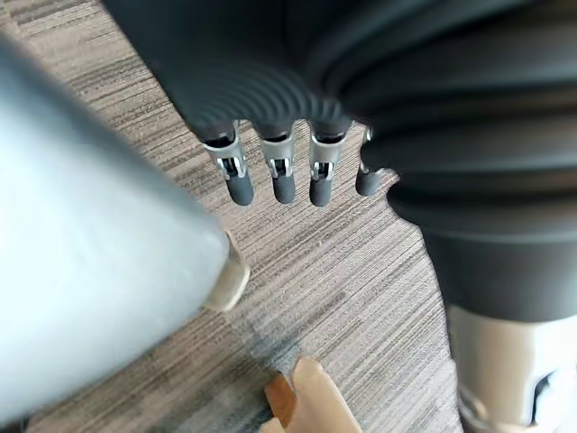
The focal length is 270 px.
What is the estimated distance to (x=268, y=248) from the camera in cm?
51.9

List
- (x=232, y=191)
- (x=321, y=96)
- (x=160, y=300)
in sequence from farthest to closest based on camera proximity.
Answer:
(x=232, y=191) → (x=160, y=300) → (x=321, y=96)

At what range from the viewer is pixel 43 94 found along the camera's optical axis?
66 millimetres

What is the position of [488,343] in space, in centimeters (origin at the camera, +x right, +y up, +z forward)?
(4.8, -3.0, 6.8)

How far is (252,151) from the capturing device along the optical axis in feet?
1.712

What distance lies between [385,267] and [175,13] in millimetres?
603

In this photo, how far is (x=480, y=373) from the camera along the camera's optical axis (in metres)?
0.072

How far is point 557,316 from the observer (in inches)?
2.32

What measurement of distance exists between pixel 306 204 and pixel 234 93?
47.5cm

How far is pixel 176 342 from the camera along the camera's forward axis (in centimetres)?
45.6

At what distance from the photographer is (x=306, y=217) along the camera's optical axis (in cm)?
55.0

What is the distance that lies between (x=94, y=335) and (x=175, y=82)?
0.257 feet

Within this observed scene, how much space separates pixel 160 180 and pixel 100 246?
0.094ft

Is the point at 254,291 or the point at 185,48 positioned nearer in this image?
the point at 185,48

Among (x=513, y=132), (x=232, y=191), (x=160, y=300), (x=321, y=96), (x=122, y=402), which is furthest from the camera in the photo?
(x=122, y=402)

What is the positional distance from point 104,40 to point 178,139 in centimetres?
17.6

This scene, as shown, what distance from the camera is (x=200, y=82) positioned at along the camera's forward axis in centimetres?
7.4

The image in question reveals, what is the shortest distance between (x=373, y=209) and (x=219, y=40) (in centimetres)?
57.6

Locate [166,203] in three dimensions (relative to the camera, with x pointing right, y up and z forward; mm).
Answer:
(-44, 7, 93)

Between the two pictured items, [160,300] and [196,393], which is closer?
[160,300]

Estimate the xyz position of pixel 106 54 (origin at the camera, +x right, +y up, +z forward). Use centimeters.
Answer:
(-29.5, 26.6, 42.5)

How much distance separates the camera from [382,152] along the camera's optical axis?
0.217ft

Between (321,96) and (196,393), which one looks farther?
(196,393)
